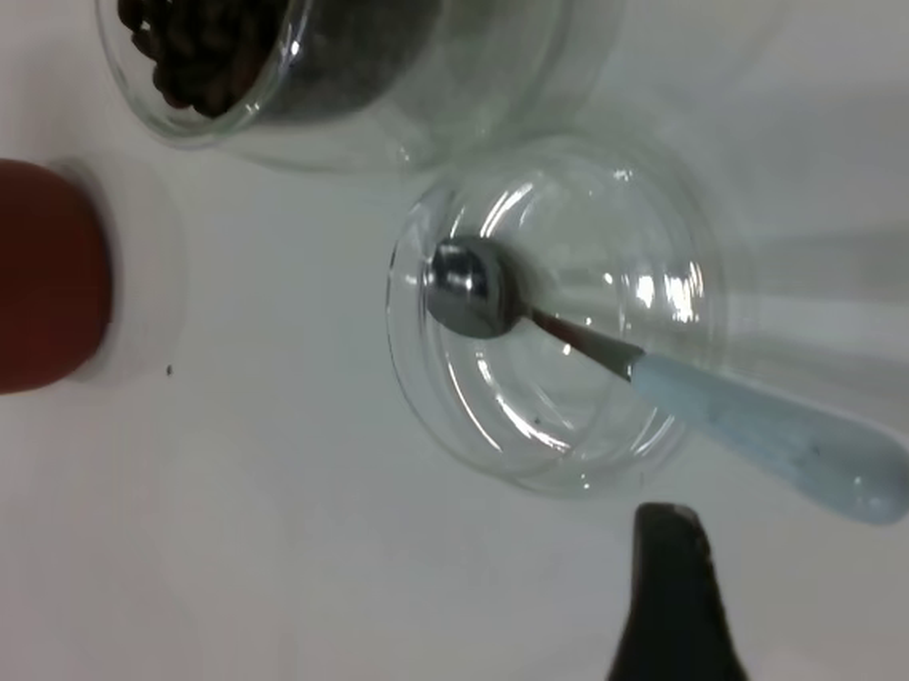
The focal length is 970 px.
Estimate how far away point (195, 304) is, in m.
0.348
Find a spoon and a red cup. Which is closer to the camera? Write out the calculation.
Spoon: at (874, 465), depth ≈ 18.4 cm
Red cup: at (55, 258), depth ≈ 36.6 cm
Comparison: 18.4 < 36.6
Closer: spoon
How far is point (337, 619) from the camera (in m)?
0.304
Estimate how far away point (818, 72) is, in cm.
19.1
